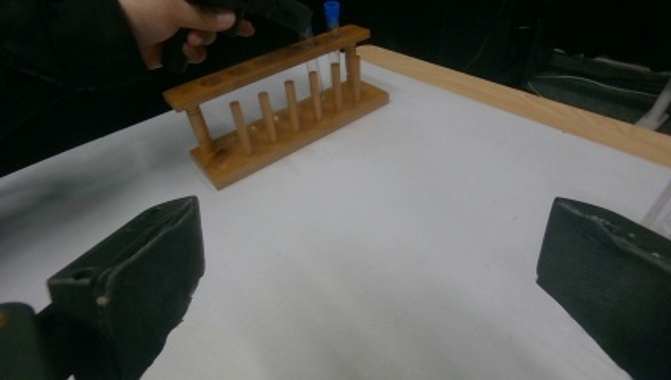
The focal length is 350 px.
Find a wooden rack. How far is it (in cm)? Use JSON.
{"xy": [230, 155], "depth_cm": 36.0}
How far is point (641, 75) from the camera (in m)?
1.65
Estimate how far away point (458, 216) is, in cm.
29.2
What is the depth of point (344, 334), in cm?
22.5
